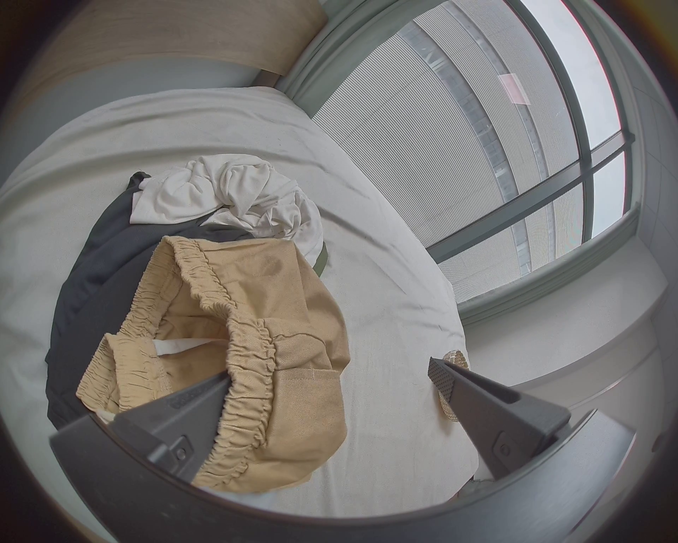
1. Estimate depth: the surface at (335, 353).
254 mm.
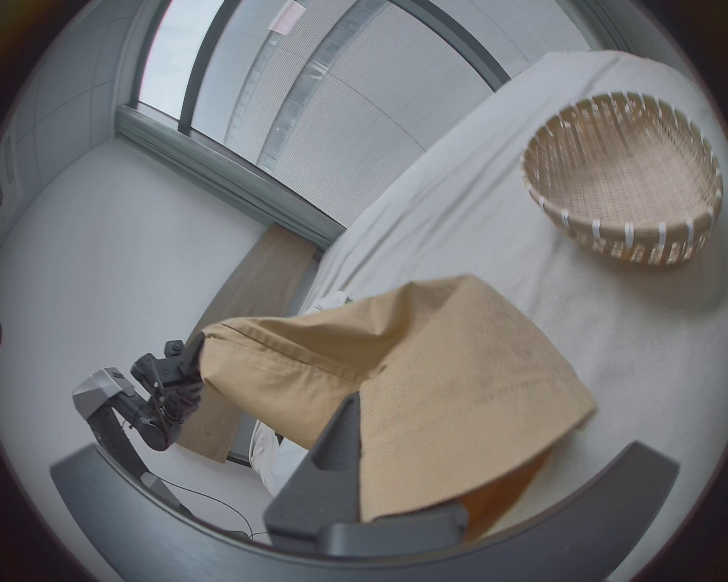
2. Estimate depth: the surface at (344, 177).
1205 mm.
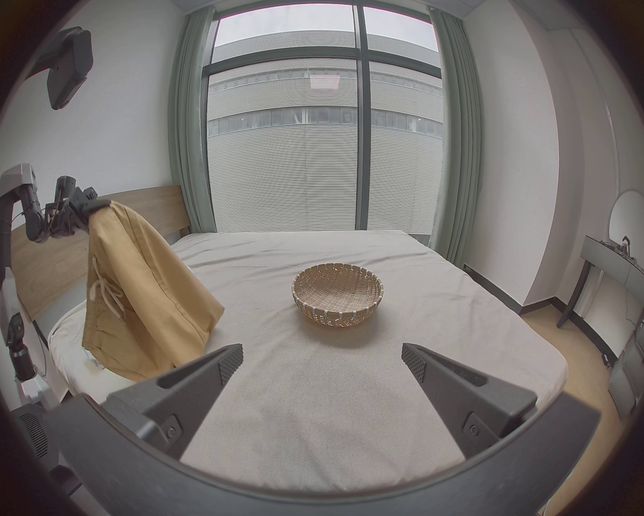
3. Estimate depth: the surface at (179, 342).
291 mm.
